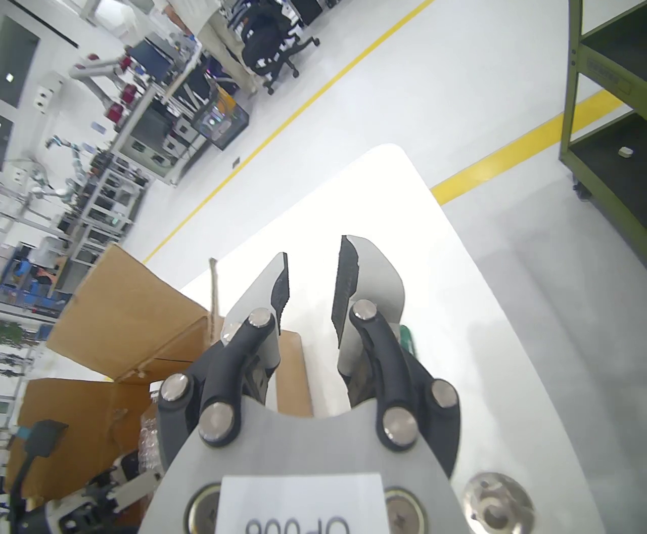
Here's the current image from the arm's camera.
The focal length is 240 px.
Distance of point 473,20 from the lens?
Answer: 1170 mm
What's the range from the camera to point 252,51?
Answer: 2123 mm
Which is at a greater distance from the camera, point 463,82 or point 215,149?
Answer: Point 215,149
What's the z-distance of point 196,141 from the camera?
Answer: 3014 mm
Distance from camera: which is greater, point 551,331 or point 516,277?
Answer: Point 516,277
How distant is point 551,331 from point 463,82?
Answer: 1151 mm
